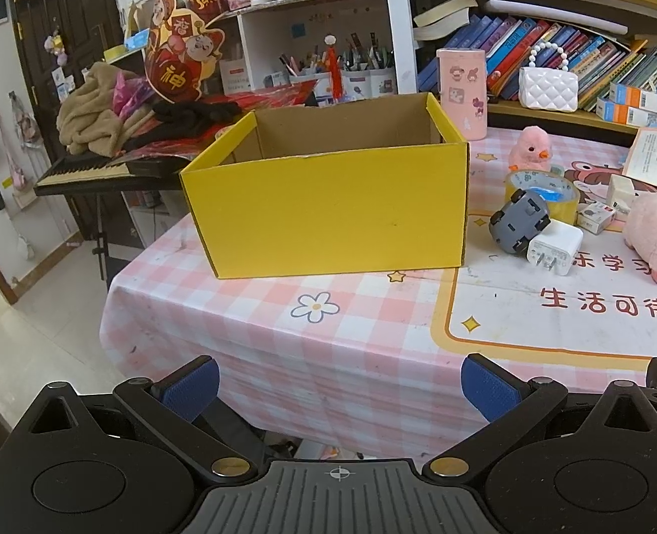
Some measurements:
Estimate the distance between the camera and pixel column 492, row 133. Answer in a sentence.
The camera is separated from pixel column 492, row 133 by 0.62 m.
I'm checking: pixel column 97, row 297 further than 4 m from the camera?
No.
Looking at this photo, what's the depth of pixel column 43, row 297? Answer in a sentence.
Seen from the camera, pixel column 43, row 297 lies at a depth of 1.78 m.
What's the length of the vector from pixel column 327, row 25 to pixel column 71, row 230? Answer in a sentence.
Between pixel column 327, row 25 and pixel column 71, row 230, the distance is 2.26 m.
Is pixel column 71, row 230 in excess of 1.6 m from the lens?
Yes.
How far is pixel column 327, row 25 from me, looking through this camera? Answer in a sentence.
Judging by eye, pixel column 327, row 25 is 0.92 m from the camera.
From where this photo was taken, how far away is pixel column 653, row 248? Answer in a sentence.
The camera sees pixel column 653, row 248 at a depth of 0.25 m.
